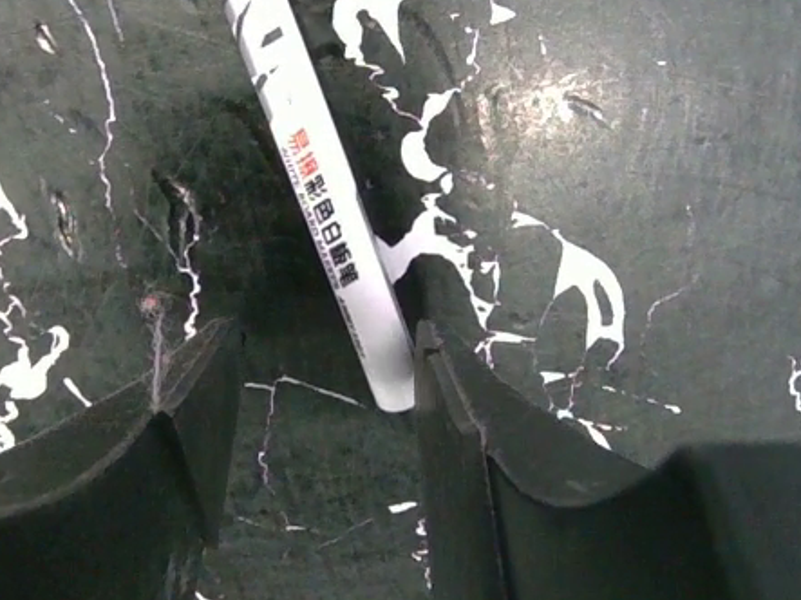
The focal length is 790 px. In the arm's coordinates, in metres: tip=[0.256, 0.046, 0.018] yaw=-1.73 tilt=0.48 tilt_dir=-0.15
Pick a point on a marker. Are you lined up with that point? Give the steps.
Marker: pixel (293, 93)
Where the gripper would land: (325, 317)
Gap right in the picture: about -0.004 m
Gap up in the picture: about 0.048 m
Picture right, in the arm's axes = (cos(yaw), sin(yaw)) = (cos(-1.73), sin(-1.73)) = (-0.159, -0.987)
Picture up, in the arm's axes = (-sin(yaw), cos(yaw)) = (0.987, -0.159)
Move = gap right * picture right + gap up * picture up = -0.004 * (-0.159, -0.987) + 0.048 * (0.987, -0.159) = (0.048, -0.004) m
Target = tip + move = (0.256, 0.046) + (0.048, -0.004) = (0.304, 0.042) m
Distance to move = sqrt(0.048^2 + (-0.004)^2) = 0.048 m
Lined up (within 0.02 m)? 0.048 >= 0.02, so no
